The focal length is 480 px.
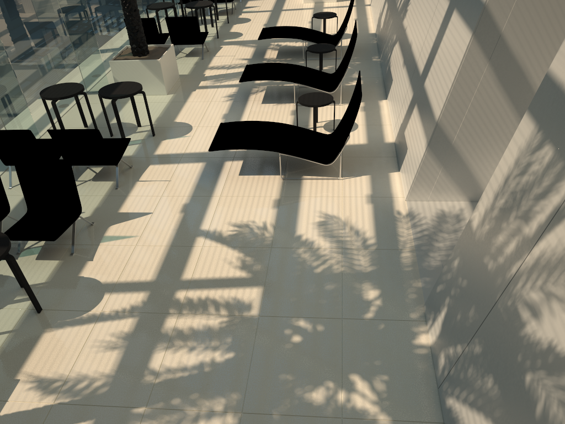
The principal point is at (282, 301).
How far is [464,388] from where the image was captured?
3.57m

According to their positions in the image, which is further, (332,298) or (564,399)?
(332,298)

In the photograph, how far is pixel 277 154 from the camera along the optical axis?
24.1 feet

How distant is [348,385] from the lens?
4127mm

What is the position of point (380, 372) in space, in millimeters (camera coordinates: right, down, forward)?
(862, 619, 4208)

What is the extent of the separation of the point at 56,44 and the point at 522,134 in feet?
27.8

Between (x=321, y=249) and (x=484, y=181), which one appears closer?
(x=321, y=249)

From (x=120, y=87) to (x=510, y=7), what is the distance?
5.65 meters

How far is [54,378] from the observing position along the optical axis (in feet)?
14.2

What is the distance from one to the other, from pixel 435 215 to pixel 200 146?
3.91 meters

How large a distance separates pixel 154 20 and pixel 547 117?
996cm

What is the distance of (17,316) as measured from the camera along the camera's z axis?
497 cm

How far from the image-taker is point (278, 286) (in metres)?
5.10

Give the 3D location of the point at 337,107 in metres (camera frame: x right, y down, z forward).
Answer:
(0.97, -3.44, 8.54)

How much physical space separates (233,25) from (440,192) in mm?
9821

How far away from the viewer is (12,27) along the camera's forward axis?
24.5 ft

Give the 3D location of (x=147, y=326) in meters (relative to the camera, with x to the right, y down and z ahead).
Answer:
(-1.34, 0.25, 4.76)

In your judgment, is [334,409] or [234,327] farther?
[234,327]

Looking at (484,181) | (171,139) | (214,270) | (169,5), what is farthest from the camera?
(169,5)

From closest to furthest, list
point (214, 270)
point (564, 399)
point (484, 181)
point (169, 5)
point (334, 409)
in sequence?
point (564, 399) < point (334, 409) < point (214, 270) < point (484, 181) < point (169, 5)

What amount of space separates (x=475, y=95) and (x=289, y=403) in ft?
12.8

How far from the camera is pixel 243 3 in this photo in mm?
14897

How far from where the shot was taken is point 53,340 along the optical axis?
4684mm
